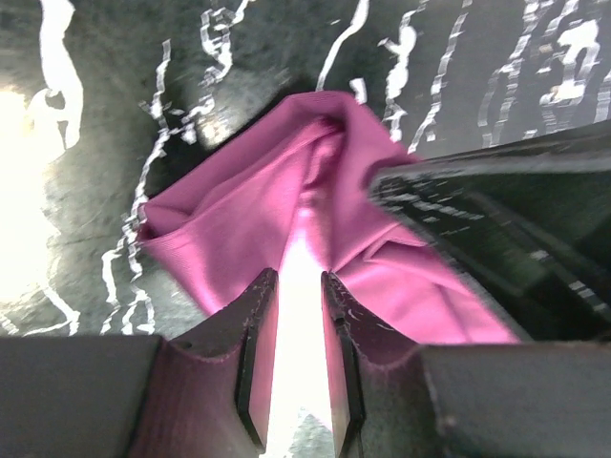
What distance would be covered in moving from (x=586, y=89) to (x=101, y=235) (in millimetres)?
270

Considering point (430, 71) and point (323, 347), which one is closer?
point (430, 71)

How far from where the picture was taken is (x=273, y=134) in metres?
0.15

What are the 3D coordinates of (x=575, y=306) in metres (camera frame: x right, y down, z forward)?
(0.073, 0.020, 0.100)

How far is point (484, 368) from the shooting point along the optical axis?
0.03 metres

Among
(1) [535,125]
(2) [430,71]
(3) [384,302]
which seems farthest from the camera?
(1) [535,125]

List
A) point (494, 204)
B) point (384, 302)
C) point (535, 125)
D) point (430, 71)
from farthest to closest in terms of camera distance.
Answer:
1. point (535, 125)
2. point (384, 302)
3. point (430, 71)
4. point (494, 204)

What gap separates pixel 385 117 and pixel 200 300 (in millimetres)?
113

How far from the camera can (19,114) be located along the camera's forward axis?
0.12 metres

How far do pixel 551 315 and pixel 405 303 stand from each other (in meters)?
0.09

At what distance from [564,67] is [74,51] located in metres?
0.24

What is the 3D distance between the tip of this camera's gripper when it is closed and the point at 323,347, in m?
0.07

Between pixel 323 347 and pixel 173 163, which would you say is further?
pixel 323 347

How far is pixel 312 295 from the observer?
0.18 metres

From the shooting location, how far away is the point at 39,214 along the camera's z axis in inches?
5.00

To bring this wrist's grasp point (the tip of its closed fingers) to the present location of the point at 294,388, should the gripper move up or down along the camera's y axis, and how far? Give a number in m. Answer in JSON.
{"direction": "down", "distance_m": 0.068}

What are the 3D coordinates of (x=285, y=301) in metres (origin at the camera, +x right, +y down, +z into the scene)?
(-0.010, 0.033, 0.179)

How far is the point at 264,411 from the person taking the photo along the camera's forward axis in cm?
10.1

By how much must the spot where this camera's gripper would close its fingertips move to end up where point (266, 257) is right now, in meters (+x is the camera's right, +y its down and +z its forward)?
(-0.014, -0.009, 0.002)

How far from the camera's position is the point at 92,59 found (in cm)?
11.7

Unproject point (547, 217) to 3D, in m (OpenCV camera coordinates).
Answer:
(0.066, -0.004, 0.101)

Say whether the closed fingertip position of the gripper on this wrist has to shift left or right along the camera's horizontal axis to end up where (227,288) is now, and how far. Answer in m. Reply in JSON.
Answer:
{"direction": "left", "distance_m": 0.029}

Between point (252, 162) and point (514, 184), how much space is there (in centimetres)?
9.0

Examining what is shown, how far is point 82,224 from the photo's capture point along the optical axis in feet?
0.44

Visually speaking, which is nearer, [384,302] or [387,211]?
[387,211]

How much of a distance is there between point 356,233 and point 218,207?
0.06 meters

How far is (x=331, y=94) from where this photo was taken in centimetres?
14.5
